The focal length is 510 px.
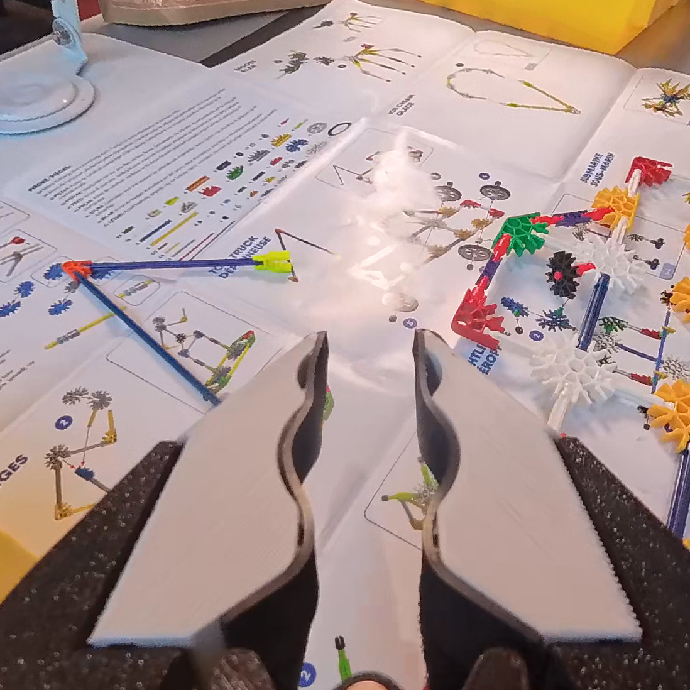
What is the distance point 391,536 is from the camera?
0.596ft

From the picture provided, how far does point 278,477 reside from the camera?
0.086m

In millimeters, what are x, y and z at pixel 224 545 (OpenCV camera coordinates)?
(-17, 30, 73)

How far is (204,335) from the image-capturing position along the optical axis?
0.822ft

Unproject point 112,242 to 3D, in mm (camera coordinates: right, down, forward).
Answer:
(-128, -55, 302)

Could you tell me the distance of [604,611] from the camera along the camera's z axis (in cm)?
6.1

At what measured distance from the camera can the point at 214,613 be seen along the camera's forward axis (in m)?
0.063

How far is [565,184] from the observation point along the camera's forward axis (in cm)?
32.0

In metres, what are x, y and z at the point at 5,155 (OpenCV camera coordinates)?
(-0.217, -0.119, 0.360)

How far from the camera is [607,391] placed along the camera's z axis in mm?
212

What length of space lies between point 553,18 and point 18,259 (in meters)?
0.450

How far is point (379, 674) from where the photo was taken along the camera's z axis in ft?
0.499

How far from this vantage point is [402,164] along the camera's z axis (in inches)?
13.45
